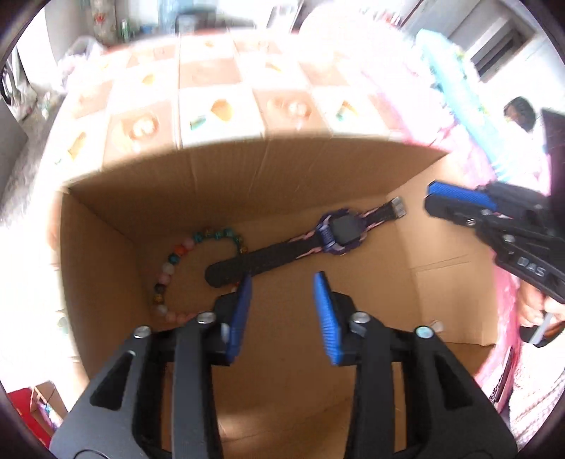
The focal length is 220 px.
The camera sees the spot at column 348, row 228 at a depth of 0.213 metres.
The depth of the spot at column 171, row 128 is 0.213 metres.
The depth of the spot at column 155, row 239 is 0.169 metres.
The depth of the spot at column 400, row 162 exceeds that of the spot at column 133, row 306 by 0.056 metres.
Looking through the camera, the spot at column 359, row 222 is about 0.220 metres away.
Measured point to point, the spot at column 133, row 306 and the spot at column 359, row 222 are 0.220 metres apart.
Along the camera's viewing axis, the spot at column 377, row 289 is 0.223 metres out.
